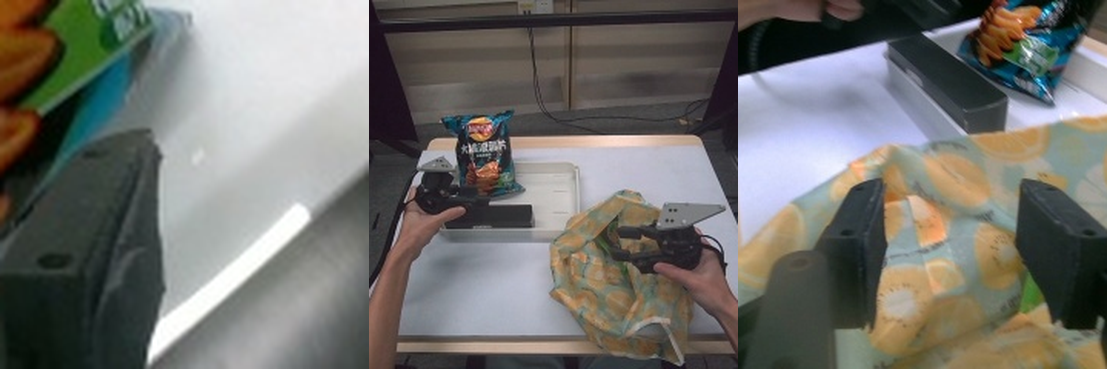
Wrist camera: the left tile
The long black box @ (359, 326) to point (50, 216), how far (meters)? Approximately 0.079 m.
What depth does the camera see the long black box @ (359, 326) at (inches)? Approximately 5.7 in.
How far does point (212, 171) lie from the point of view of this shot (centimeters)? Approximately 22.6 cm.
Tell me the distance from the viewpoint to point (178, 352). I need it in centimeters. Approximately 14.0 cm.
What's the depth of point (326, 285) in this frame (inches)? Approximately 5.8 in.
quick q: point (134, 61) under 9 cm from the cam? No.
